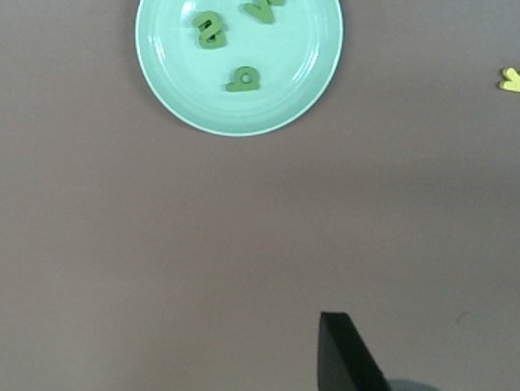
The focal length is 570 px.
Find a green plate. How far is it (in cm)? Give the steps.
Pixel: (159, 64)
Opposite edges: (136, 32), (343, 32)
Size in the image = 343 - 136 = 207 px
Real size ≈ 20.0 cm
Depth = focal length × real size / size in the image = 570 × 20.0 / 207 = 55.1 cm
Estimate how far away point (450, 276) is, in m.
0.617
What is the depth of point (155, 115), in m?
0.598
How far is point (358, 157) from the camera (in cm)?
59.6
